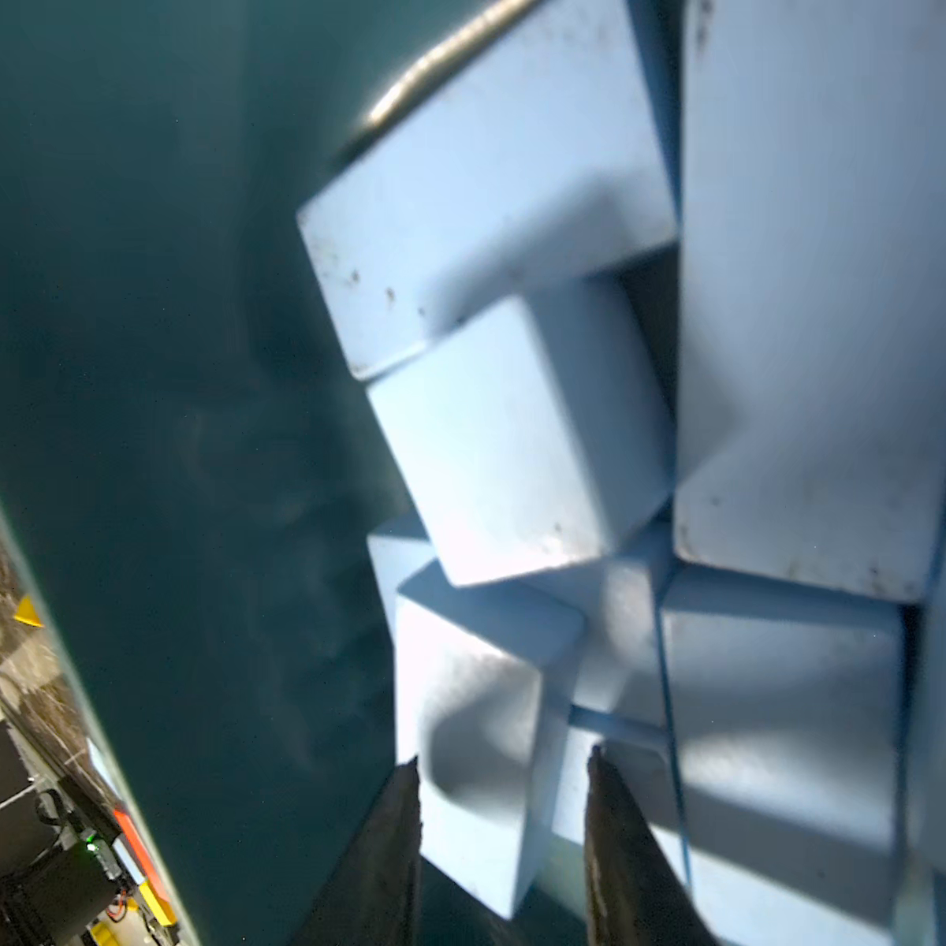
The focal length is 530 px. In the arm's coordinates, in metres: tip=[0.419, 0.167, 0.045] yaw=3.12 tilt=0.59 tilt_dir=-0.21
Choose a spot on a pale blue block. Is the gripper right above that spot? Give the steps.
Pale blue block: pixel (854, 109)
Spot straight below the gripper: (496, 789)
Gap right in the image: about 0.034 m
Gap up in the image: about 0.095 m
Image right, in the arm's axes = (cos(yaw), sin(yaw)) = (cos(3.12), sin(3.12)) = (-1.000, 0.022)
Image up, in the arm's axes = (-sin(yaw), cos(yaw)) = (-0.022, -1.000)
Move = gap right * image right + gap up * image up = 0.034 * (-1.000, 0.022) + 0.095 * (-0.022, -1.000) = (-0.036, -0.094) m
Goal = tip + move = (0.419, 0.167) + (-0.036, -0.094) = (0.383, 0.073) m
Distance to move = sqrt((-0.036)^2 + (-0.094)^2) = 0.101 m
Lined up (within 0.02 m)? 0.101 >= 0.02, so no
